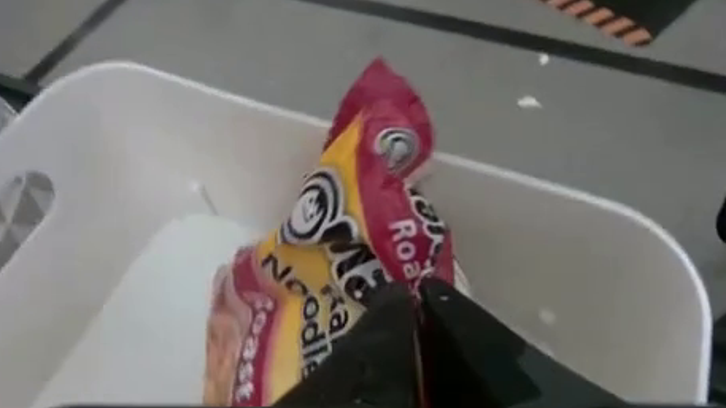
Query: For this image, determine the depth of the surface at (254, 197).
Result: 19.2cm
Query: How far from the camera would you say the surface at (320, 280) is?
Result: 12.2cm
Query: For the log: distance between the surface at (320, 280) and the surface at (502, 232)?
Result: 5.2cm
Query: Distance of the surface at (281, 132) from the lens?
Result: 15.2cm
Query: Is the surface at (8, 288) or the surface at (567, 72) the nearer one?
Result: the surface at (8, 288)
